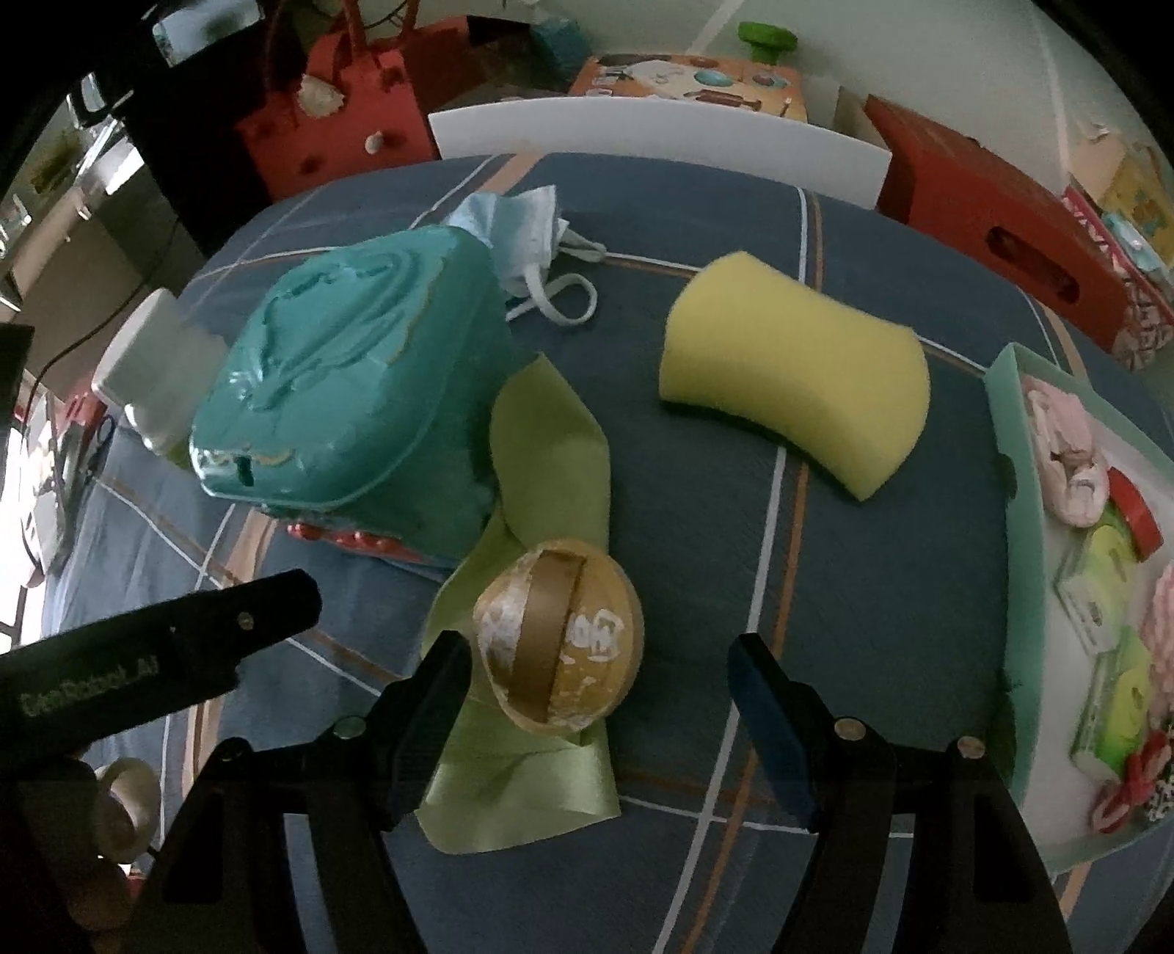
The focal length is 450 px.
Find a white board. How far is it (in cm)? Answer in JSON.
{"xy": [661, 140], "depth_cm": 25.7}
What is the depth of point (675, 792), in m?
0.112
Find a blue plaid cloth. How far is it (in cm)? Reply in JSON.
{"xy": [844, 588], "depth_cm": 12.9}
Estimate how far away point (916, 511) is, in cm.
13.6
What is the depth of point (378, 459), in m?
0.072
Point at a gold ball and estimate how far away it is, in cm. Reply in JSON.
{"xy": [562, 646], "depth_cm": 10.0}
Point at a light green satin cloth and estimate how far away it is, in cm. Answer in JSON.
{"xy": [544, 448], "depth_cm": 12.4}
